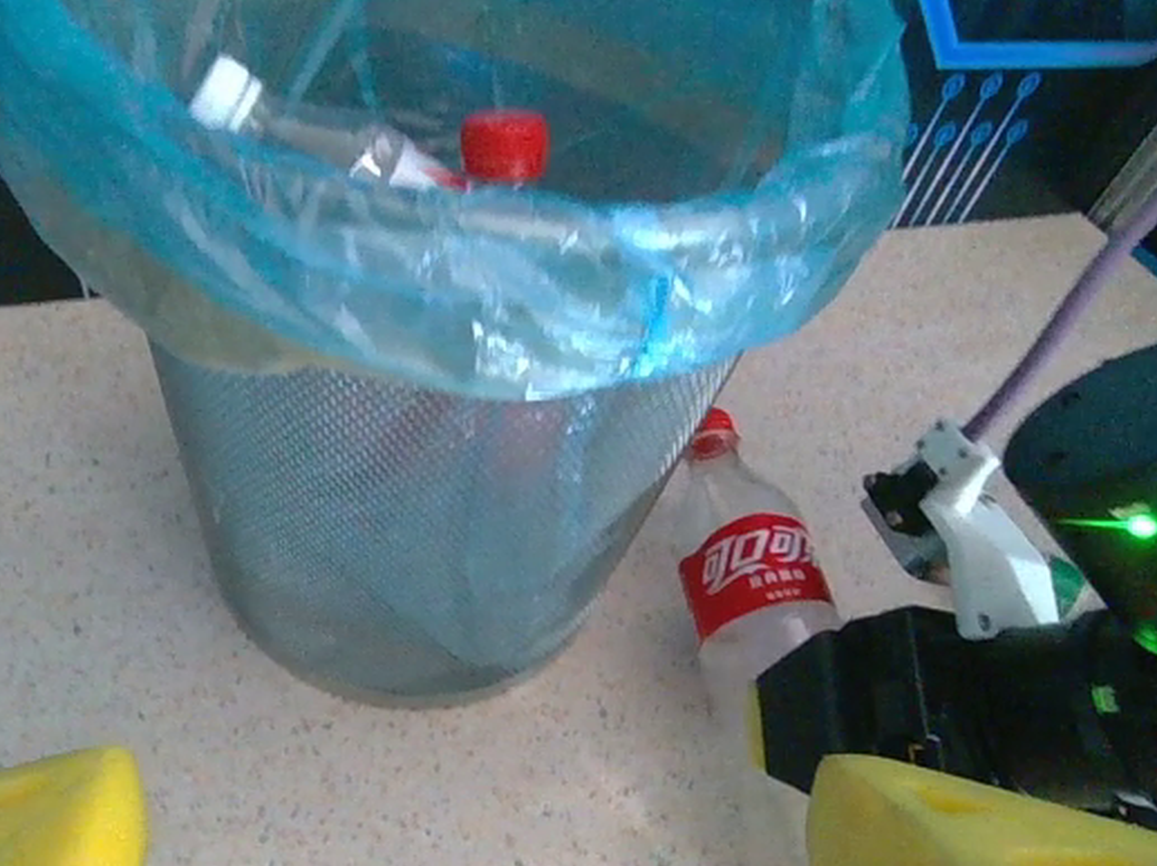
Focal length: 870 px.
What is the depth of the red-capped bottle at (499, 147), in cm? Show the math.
True size ≈ 2.9 cm
Edge pixels: (462, 147), (547, 147)
Apparent size = 547 - 462 = 85 px
Depth = focal length · true size / apparent size = 870 · 2.9 / 85 = 29.7 cm
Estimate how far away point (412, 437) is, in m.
0.247
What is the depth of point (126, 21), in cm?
27.8
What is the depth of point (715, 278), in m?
0.192
